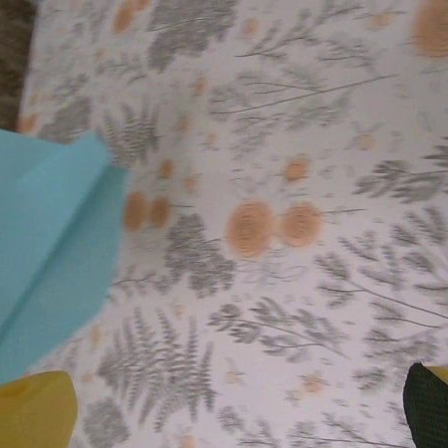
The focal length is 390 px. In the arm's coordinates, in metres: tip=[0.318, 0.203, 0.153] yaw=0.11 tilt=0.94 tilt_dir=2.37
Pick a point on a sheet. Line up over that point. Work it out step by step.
Sheet: pixel (339, 159)
Where the gripper would land: (421, 354)
Error right in the picture ≈ -0.033 m
Error up in the picture ≈ 0.115 m
Picture right, in the arm's axes = (cos(yaw), sin(yaw)) = (cos(0.11), sin(0.11)) = (0.994, 0.110)
Picture up, in the arm's axes = (-sin(yaw), cos(yaw)) = (-0.110, 0.994)
Move = error right × picture right + error up × picture up = -0.033 × (0.994, 0.110) + 0.115 × (-0.110, 0.994) = (-0.045, 0.111) m
Target = tip + move = (0.318, 0.203) + (-0.045, 0.111) = (0.273, 0.314) m
Length of the move = √((-0.045)² + 0.111²) = 0.120 m
Lined up to begin with (within 0.02 m)? 0.120 ≥ 0.02, so no
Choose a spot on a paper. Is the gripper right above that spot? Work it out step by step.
Paper: pixel (28, 241)
Where the gripper would land: (421, 354)
Error right in the picture ≈ -0.160 m
Error up in the picture ≈ 0.064 m
Picture right, in the arm's axes = (cos(yaw), sin(yaw)) = (cos(0.11), sin(0.11)) = (0.994, 0.110)
Picture up, in the arm's axes = (-sin(yaw), cos(yaw)) = (-0.110, 0.994)
Move = error right × picture right + error up × picture up = -0.160 × (0.994, 0.110) + 0.064 × (-0.110, 0.994) = (-0.166, 0.046) m
Target = tip + move = (0.318, 0.203) + (-0.166, 0.046) = (0.152, 0.249) m
Length of the move = √((-0.166)² + 0.046²) = 0.172 m
Lined up (within 0.02 m)? 0.172 ≥ 0.02, so no
